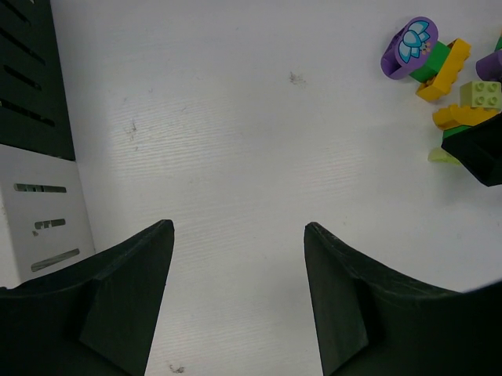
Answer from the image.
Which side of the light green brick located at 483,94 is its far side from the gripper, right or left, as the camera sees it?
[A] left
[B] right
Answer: [B]
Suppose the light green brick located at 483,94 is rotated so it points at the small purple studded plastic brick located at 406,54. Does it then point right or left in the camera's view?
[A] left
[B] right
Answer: [A]
